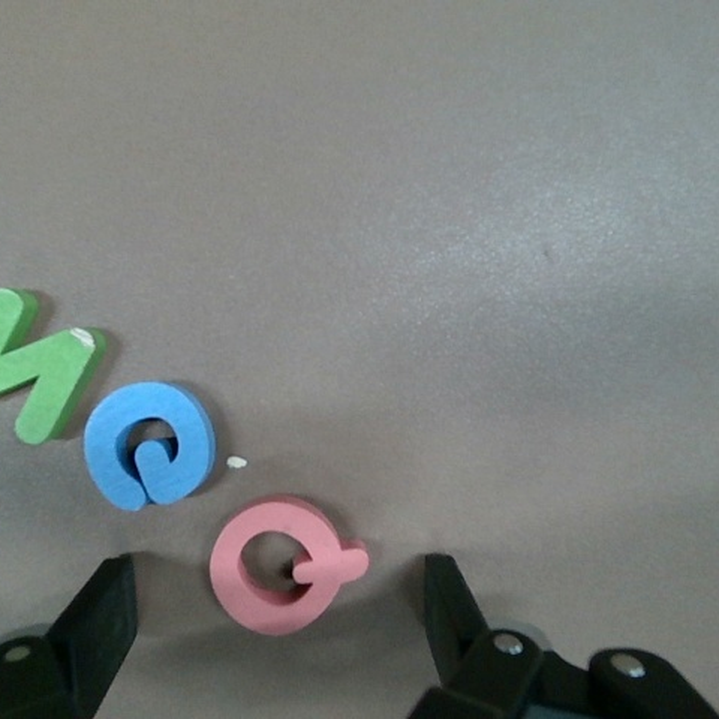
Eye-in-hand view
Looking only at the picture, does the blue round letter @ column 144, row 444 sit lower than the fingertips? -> no
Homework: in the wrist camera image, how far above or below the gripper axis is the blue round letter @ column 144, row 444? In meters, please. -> 0.042 meters up
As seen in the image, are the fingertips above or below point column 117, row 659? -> above
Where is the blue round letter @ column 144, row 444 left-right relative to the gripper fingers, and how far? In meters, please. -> 0.032 meters left
